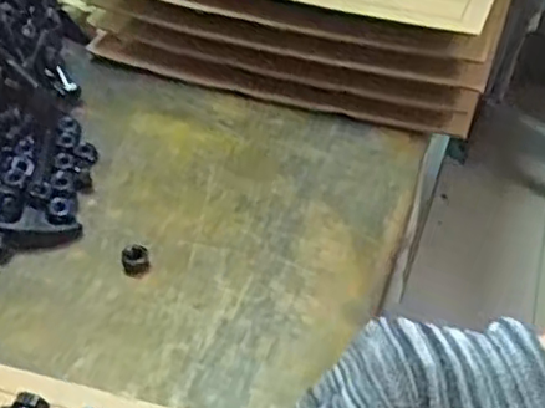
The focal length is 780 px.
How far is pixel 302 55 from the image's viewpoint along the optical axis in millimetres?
553

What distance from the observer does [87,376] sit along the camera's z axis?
1.349 ft

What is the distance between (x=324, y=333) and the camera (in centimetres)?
43.0

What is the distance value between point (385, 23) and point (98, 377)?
28.8cm

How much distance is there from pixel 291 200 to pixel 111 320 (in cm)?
14.5

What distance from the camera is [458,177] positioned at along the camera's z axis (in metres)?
1.625

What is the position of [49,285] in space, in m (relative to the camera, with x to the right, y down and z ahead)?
(-0.132, 0.048, 0.457)

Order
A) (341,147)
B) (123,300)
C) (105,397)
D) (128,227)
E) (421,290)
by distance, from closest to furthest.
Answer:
(105,397), (123,300), (128,227), (341,147), (421,290)

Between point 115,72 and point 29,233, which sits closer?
point 29,233

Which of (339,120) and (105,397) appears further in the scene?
(339,120)

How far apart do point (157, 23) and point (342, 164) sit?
0.577ft

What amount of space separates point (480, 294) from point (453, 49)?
1.226 m

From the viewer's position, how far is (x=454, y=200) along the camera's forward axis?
1.639m

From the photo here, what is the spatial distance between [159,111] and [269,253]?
0.162 m

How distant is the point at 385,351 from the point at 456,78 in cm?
28.7

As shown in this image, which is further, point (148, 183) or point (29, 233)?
point (148, 183)

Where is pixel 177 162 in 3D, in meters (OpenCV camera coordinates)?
(-0.066, -0.029, 0.540)

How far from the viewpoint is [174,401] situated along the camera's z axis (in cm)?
40.4

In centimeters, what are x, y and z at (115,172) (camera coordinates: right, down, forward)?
(-10.8, -2.2, 53.1)

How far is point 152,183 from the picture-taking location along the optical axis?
0.525 metres

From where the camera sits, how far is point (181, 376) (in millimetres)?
413

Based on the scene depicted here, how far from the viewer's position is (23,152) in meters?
0.528

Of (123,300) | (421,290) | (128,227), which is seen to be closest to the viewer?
(123,300)
